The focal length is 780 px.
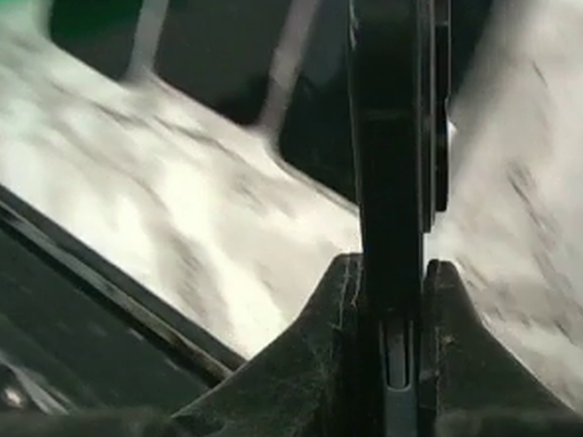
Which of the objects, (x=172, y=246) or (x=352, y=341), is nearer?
(x=352, y=341)

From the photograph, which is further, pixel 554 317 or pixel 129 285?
pixel 129 285

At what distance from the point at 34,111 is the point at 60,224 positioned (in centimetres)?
5.7

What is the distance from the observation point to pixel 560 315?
9.77 inches

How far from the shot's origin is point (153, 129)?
13.94 inches

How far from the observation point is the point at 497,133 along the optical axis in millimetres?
252

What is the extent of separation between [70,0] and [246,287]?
0.152 m

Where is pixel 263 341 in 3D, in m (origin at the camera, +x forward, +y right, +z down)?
(0.333, -0.010, 0.051)

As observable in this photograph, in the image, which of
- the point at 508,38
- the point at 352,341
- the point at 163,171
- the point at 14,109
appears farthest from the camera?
the point at 14,109

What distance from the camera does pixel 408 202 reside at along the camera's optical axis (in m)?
0.096

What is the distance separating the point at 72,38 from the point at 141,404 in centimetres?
17.2

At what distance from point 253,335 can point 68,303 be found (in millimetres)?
119

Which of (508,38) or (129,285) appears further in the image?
(129,285)

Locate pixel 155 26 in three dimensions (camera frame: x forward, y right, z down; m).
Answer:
(0.333, -0.056, -0.080)

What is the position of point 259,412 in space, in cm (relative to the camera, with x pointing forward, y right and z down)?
(8.0, -0.3, 1.9)

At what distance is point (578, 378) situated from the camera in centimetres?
24.8

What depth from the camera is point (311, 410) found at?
0.079 meters

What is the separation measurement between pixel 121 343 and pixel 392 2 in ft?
1.084

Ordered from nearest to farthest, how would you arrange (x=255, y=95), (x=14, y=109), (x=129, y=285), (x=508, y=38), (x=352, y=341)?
(x=352, y=341), (x=508, y=38), (x=255, y=95), (x=129, y=285), (x=14, y=109)

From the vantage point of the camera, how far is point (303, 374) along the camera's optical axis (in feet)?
0.297

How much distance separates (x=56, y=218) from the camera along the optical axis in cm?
40.6

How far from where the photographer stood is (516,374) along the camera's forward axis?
8.6cm

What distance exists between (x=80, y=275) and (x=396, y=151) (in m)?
0.334
